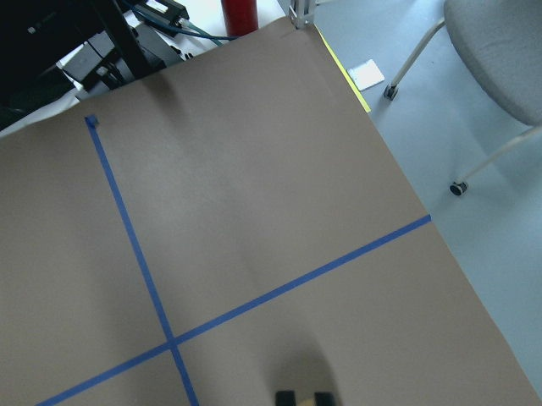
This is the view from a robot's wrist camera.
> Please report the distance between the lens and point <158, 201>.
A: 113 millimeters B: 582 millimeters C: 195 millimeters D: 337 millimeters
B
> i need the depth for point <220, 68>
A: 134 millimeters B: 294 millimeters C: 644 millimeters D: 61 millimeters
C
> Tell me the distance between point <450, 171> and point <390, 35>.
A: 417 millimeters B: 651 millimeters
B
> How far apart are point <490, 184> and point <137, 297> in real space, point to point?
A: 3778 millimeters B: 1388 millimeters C: 2290 millimeters D: 841 millimeters
B
> Which is nearer to us in this shot, point <107, 331> or point <390, 35>?
A: point <107, 331> B: point <390, 35>
A
> Does the camera see point <450, 171> from a shorter distance than point <137, 297>?
A: No B: Yes
A
> How far does point <490, 184> lie from the point of view of this shot?
A: 1474 millimeters B: 695 millimeters C: 3126 millimeters D: 328 millimeters
A
